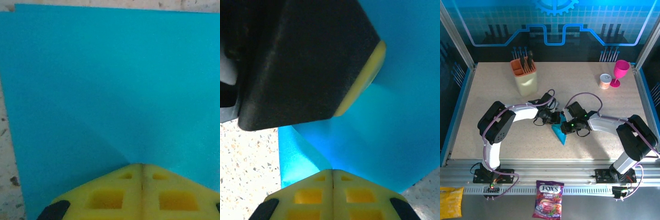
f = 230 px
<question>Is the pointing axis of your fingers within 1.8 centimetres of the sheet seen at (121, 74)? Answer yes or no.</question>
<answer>no</answer>
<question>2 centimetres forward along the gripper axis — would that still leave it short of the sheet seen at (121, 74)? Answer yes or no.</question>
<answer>no</answer>
